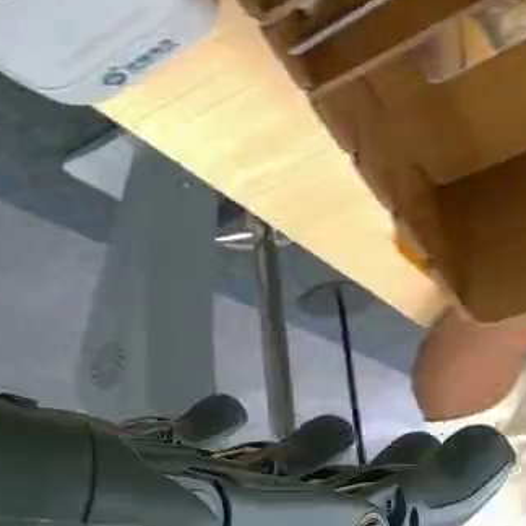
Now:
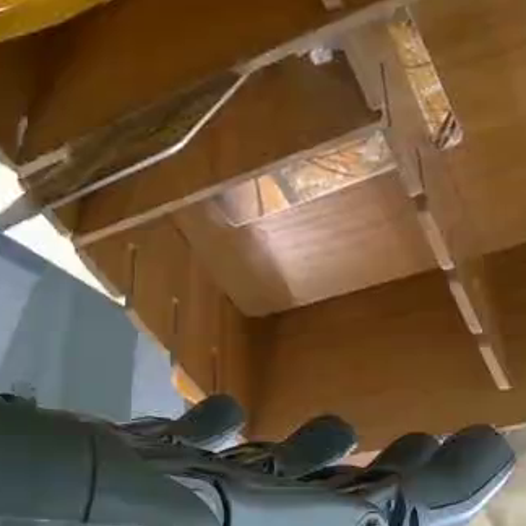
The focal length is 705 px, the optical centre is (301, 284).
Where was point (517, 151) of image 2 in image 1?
out of view
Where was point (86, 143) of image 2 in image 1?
out of view
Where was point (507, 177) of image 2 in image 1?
out of view
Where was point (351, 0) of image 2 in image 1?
out of view
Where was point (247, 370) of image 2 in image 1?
[444, 236]
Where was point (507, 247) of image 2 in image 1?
out of view
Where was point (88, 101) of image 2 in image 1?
out of view
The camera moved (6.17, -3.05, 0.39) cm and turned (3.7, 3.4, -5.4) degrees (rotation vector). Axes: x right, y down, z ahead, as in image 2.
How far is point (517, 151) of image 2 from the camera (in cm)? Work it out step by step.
Match in image 1: out of view, so can't triangulate
Depth ≈ 22.0 cm
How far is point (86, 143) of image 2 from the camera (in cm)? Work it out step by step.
Match in image 1: out of view, so can't triangulate
Depth ≈ 18.1 cm
